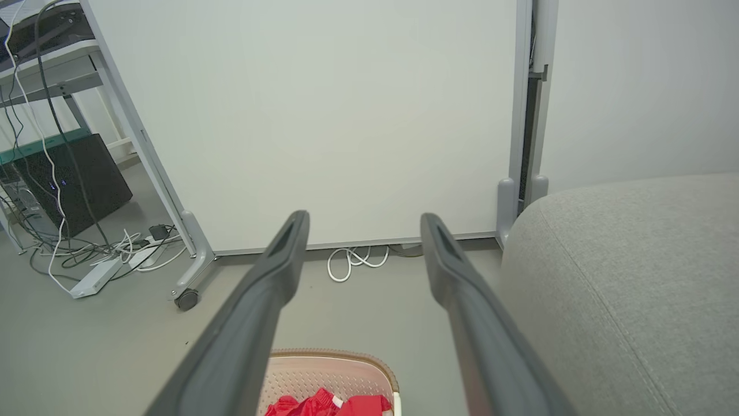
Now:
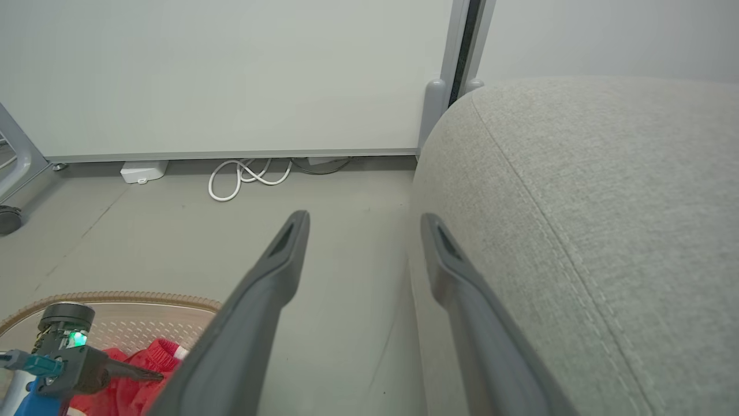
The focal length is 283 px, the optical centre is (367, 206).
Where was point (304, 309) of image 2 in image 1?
[418, 372]
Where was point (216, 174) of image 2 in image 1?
[331, 260]
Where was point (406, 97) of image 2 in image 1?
[481, 193]
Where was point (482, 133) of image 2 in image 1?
[550, 235]
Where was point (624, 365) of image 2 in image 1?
[640, 364]
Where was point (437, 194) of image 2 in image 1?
[525, 276]
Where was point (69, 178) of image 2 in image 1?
[224, 266]
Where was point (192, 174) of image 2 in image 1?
[314, 261]
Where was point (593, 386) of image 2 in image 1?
[626, 376]
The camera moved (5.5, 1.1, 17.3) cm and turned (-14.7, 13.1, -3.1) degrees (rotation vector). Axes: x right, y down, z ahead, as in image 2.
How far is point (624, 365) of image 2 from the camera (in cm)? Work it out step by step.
Match in image 1: (640, 364)
Lens distortion: too large to triangulate
Estimated depth ~ 10.1 cm
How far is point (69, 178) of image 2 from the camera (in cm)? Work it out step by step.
Match in image 1: (224, 266)
Lens distortion: too large to triangulate
Estimated depth ~ 70.9 cm
